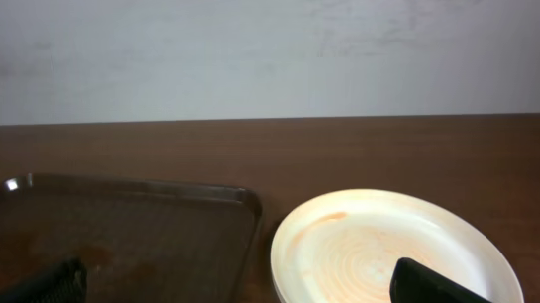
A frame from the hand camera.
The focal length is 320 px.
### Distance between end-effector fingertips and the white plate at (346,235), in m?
0.255 m

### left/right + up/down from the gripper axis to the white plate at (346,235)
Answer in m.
right 0.108 m, down 0.135 m

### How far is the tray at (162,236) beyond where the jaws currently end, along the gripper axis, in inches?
8.5 in

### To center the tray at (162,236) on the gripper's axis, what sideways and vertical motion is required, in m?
left 0.085 m, down 0.160 m

